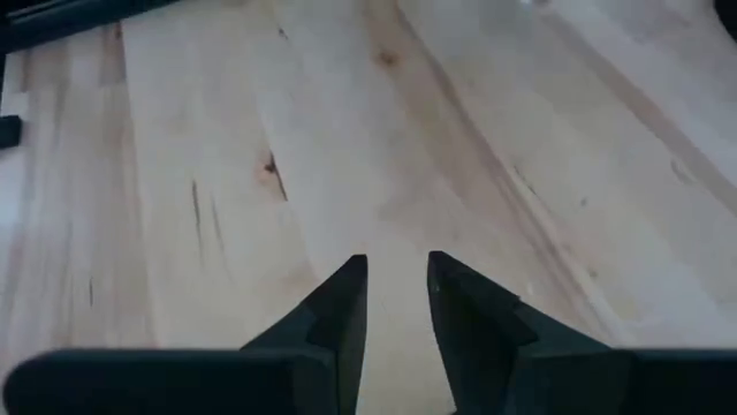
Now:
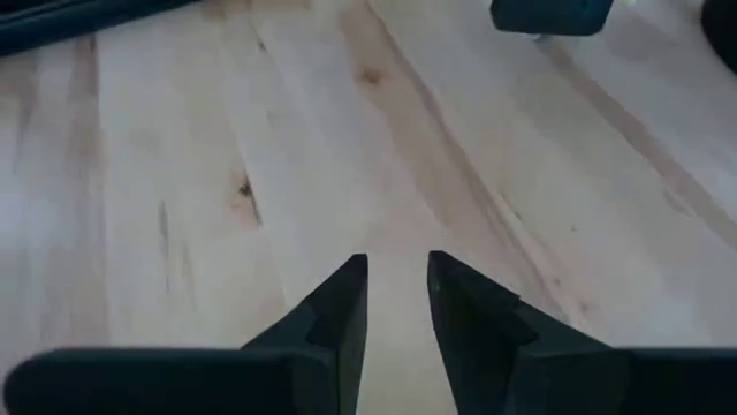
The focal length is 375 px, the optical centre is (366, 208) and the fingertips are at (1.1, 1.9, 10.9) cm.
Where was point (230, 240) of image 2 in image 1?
[260, 215]
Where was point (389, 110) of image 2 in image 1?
[406, 90]
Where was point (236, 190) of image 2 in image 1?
[262, 167]
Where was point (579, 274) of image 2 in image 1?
[589, 242]
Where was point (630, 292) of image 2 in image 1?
[638, 258]
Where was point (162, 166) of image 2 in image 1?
[192, 146]
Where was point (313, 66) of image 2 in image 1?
[332, 50]
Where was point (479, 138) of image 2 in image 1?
[492, 115]
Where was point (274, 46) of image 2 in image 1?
[293, 32]
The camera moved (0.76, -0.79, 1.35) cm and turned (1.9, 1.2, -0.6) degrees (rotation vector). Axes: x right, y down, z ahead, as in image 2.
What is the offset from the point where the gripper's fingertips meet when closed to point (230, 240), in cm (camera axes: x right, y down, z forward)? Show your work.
In image 1: (260, 215)
Lens distortion: small
Without the rotation = (260, 215) rotated by (-1.9, -1.2, 0.6) degrees = (251, 226)
Parallax in x = 251 - 230 = 21 px
Pixels from centre = 251 - 366 = -115 px
Depth = (focal length * move right - pixels from centre * move ahead) / parallax = (375 * 0.76 - (-115) * 1.35) / 21 = (285 - (-155.25)) / 21 = 440.25 / 21 = 21.0 cm
Right of the camera = (x - centre x) * depth / focal length = (230 - 366) * 21.0 / 375 = -7.6 cm
Down from the camera = (y - centre y) * depth / focal length = (240 - 208) * 21.0 / 375 = 1.8 cm
From the fingertips = (right, down, depth) - fingertips = (-7.6, 1.8, 21.0) - (1.1, 1.9, 10.9) = (-8.7, -0.1, 10.1) cm
If I closed now, would that point be between the fingertips? no
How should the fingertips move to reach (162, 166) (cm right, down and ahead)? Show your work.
In image 1: (192, 146)
Lens distortion: small
Without the rotation = (192, 146) rotated by (-1.9, -1.2, 0.6) degrees = (184, 156)
Parallax in x = 184 - 162 = 22 px
Pixels from centre = 184 - 366 = -182 px
Depth = (focal length * move right - pixels from centre * move ahead) / parallax = (375 * 0.76 - (-182) * 1.35) / 22 = (285 - (-245.7)) / 22 = 530.7 / 22 = 24.1 cm
Right of the camera = (x - centre x) * depth / focal length = (162 - 366) * 24.1 / 375 = -13.1 cm
Down from the camera = (y - centre y) * depth / focal length = (166 - 208) * 24.1 / 375 = -2.7 cm
From the fingertips = (right, down, depth) - fingertips = (-13.1, -2.7, 24.1) - (1.1, 1.9, 10.9) = (-14.2, -4.6, 13.2) cm
If I closed now, would that point be between the fingertips? no
